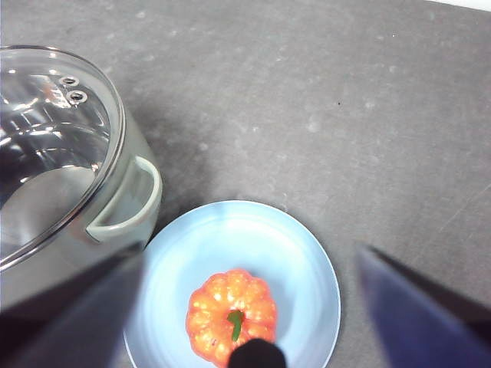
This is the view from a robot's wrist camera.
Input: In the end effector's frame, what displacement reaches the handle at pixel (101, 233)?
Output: Left by 111 millimeters, then down by 56 millimeters, then forward by 112 millimeters
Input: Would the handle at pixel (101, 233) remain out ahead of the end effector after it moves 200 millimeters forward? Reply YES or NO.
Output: NO
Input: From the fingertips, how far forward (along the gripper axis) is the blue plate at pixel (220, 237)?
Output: ~212 millimeters
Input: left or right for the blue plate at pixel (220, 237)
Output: Left
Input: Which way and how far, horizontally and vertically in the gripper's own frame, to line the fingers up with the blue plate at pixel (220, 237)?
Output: Left by 33 millimeters, then down by 118 millimeters
